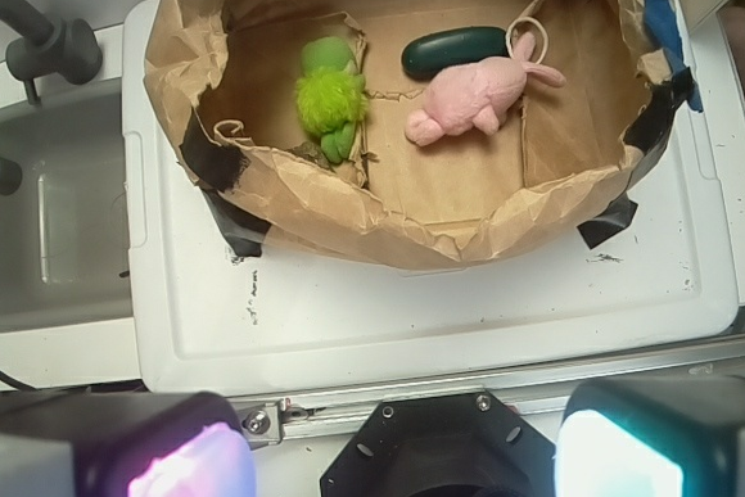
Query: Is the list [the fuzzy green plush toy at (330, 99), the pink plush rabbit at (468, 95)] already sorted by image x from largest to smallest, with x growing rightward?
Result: No
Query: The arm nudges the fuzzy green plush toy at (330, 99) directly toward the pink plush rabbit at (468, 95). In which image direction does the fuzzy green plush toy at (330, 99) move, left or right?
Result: Right
